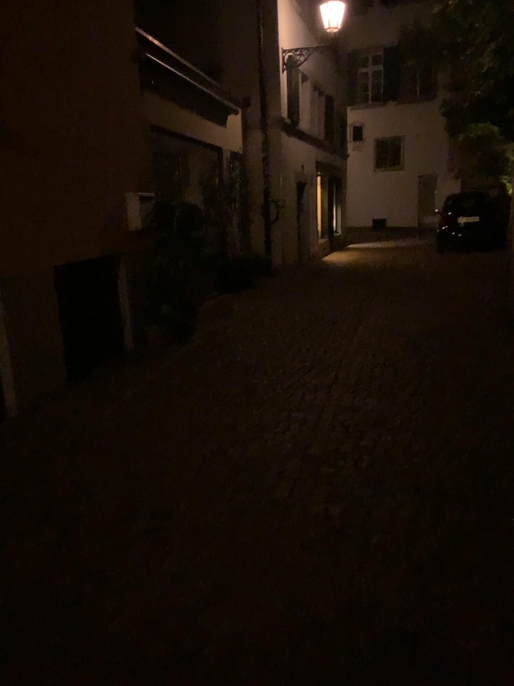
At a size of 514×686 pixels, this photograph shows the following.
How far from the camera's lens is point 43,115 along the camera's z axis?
4.26m

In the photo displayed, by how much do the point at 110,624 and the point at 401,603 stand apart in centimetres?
106

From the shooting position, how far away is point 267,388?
14.9ft

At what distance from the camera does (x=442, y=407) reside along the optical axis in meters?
4.00

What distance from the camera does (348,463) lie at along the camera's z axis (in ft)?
10.6

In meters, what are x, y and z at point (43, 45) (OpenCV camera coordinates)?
(-1.59, -2.16, 4.25)

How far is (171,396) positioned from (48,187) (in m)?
1.85

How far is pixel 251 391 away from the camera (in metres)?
4.50

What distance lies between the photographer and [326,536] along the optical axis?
2533mm

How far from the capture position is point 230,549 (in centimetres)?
246

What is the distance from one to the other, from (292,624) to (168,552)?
0.66 meters

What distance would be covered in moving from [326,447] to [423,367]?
186 centimetres

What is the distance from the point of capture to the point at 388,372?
4.86 metres

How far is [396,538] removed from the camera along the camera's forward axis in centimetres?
249

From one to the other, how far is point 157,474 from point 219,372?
191 cm

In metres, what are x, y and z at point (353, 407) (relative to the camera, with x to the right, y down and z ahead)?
(0.70, 0.52, 4.10)

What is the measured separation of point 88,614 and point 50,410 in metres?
2.28

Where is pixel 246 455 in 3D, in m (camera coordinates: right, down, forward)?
(-0.06, 0.71, 3.38)
